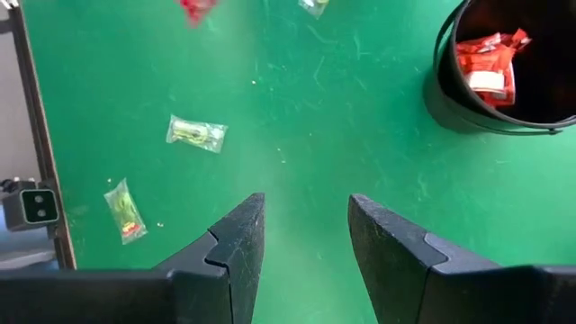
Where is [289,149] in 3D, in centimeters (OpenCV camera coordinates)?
(0.5, -1.4, 37.9)

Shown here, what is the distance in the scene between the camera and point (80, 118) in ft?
1.331

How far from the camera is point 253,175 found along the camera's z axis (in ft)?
1.241

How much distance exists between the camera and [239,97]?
0.392m

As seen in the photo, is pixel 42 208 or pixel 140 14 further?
pixel 140 14

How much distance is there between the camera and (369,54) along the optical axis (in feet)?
1.266

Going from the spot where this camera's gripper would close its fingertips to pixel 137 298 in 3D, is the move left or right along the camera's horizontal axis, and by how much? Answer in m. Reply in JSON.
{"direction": "left", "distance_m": 0.028}

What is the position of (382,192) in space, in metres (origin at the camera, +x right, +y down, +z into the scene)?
(0.121, 0.039, 0.364)

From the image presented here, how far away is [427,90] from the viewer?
1.175 feet

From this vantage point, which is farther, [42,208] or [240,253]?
[42,208]

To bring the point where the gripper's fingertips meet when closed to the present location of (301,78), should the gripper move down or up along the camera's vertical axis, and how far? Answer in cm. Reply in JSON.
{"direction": "up", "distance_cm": 12.7}

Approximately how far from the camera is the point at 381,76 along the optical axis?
1.251 feet

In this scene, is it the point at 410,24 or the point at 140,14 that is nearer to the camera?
the point at 410,24

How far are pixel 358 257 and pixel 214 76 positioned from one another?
0.356 m

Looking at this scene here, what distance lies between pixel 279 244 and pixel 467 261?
1.049ft

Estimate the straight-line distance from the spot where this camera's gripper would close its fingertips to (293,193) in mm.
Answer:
264

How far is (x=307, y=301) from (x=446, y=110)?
0.275 m

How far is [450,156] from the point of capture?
0.363m

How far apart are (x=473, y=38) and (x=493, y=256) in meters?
0.260

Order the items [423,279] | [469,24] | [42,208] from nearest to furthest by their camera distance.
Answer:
[423,279] → [469,24] → [42,208]

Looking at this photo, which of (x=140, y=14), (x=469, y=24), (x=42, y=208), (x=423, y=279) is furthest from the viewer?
(x=140, y=14)

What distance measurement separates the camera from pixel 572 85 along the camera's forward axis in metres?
0.287

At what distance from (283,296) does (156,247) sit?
17.4cm

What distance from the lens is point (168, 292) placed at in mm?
35

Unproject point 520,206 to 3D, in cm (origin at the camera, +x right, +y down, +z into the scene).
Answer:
(28.3, 5.6, 35.0)

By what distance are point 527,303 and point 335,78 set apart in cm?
37.1

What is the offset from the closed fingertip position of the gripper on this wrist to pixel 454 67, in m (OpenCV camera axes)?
(0.142, -0.102, 0.152)
